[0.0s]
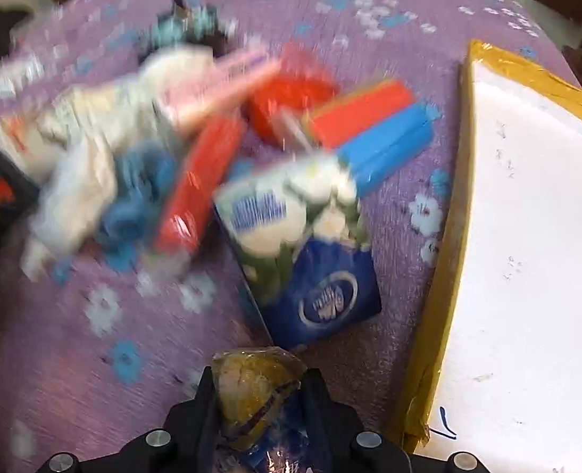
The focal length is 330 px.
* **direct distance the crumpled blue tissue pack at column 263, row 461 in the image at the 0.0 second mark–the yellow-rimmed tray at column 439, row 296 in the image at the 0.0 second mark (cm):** 10.1
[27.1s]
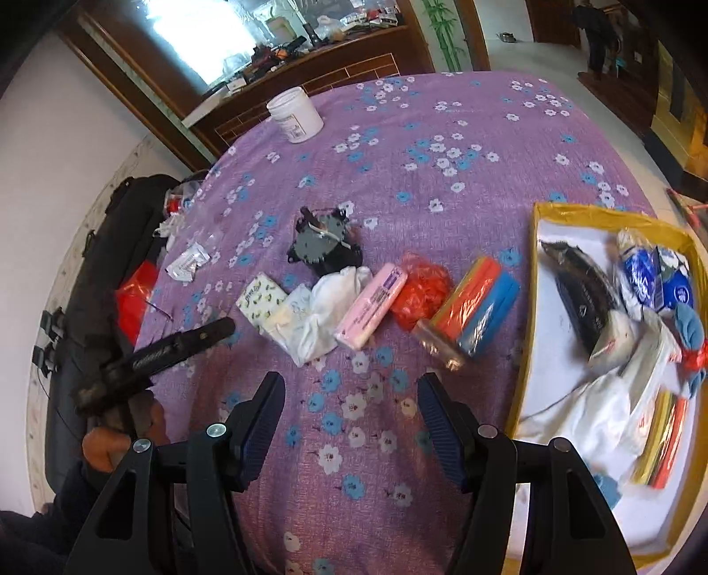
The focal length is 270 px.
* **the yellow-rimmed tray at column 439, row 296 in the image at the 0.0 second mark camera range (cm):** 13.5
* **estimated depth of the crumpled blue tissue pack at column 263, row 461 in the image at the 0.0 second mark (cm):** 8.2
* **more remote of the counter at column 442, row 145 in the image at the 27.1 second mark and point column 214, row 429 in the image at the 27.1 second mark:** counter at column 442, row 145 in the image at the 27.1 second mark
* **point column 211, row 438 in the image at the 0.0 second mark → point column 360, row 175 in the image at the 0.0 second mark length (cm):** 14.0
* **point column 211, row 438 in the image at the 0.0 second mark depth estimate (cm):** 7.8
